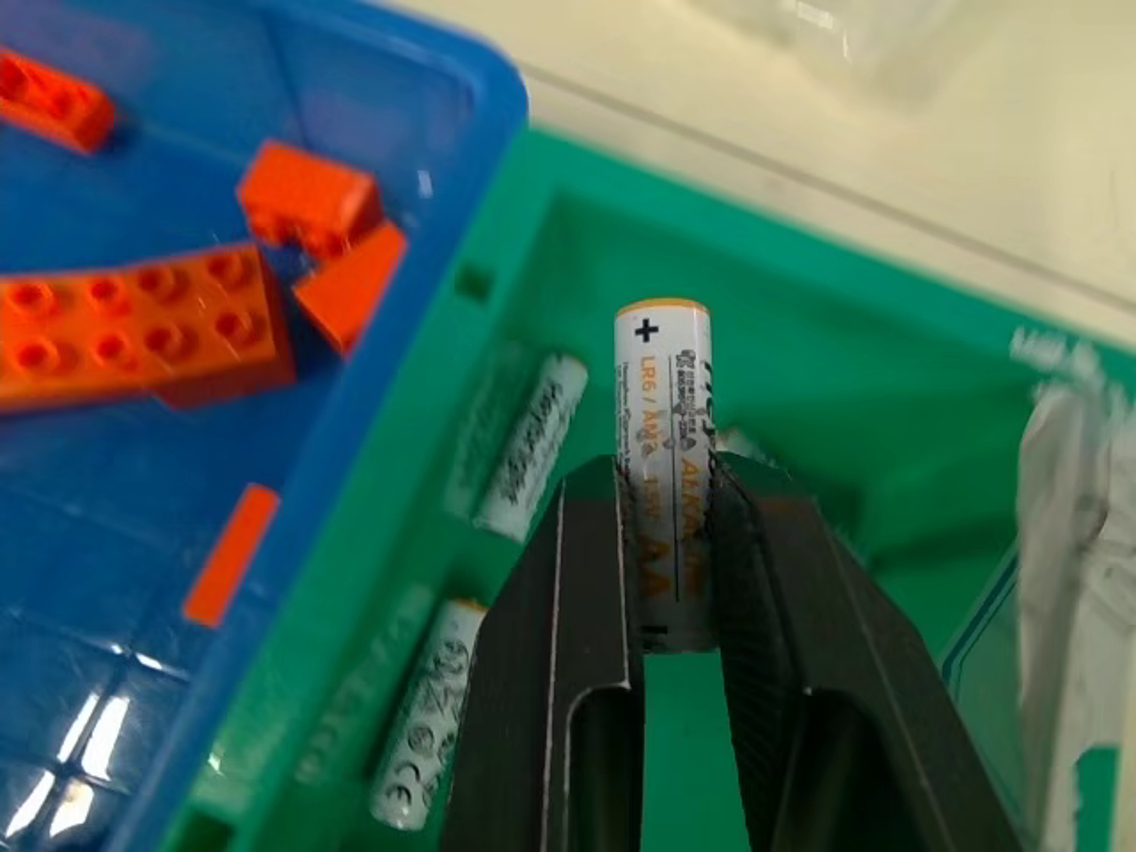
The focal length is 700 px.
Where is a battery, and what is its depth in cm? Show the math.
Location: (664, 471)
Edge pixels: (663, 300), (670, 651)
Size in pixels = √((670 - 663)² + (651 - 300)²) = 351 px
Actual size ≈ 4.6 cm
Distance from the camera = focal length × actual size / size in pixels = 700 × 4.6 / 351 = 9.2 cm
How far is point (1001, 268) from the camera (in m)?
0.233
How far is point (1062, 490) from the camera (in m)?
0.115
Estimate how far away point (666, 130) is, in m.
0.234
